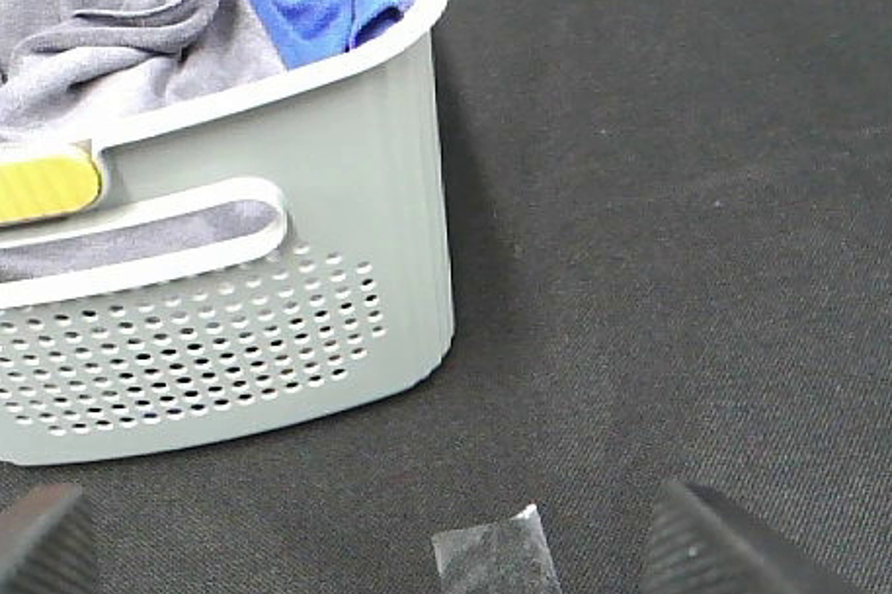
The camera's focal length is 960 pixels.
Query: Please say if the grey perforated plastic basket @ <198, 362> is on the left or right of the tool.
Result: Left, judging by the image.
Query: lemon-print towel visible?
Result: Nope
